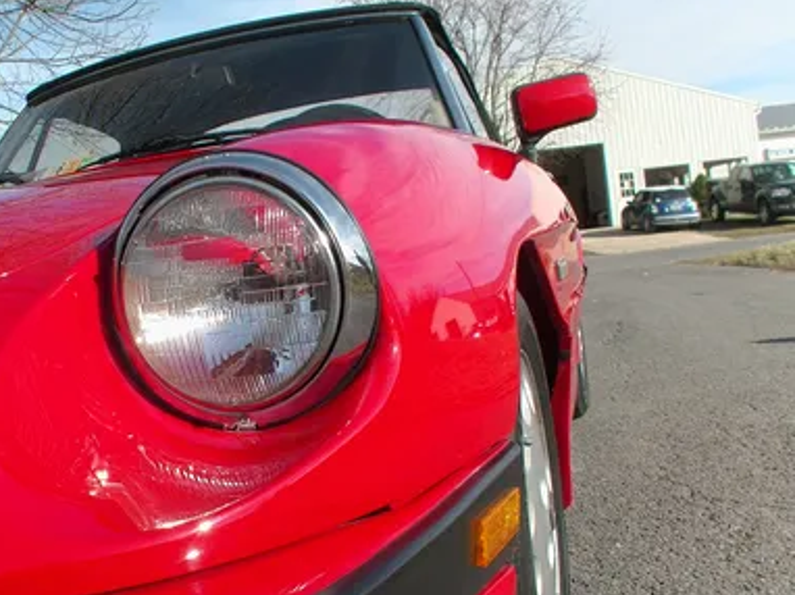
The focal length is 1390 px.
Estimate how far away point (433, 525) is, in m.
2.326
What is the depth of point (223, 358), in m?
2.316
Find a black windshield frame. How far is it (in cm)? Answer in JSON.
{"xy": [273, 30], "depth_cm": 364.1}
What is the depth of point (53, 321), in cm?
232.0
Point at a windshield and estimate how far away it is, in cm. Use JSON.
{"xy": [225, 96], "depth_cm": 352.6}
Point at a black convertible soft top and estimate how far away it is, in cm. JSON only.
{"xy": [240, 36], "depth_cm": 366.5}
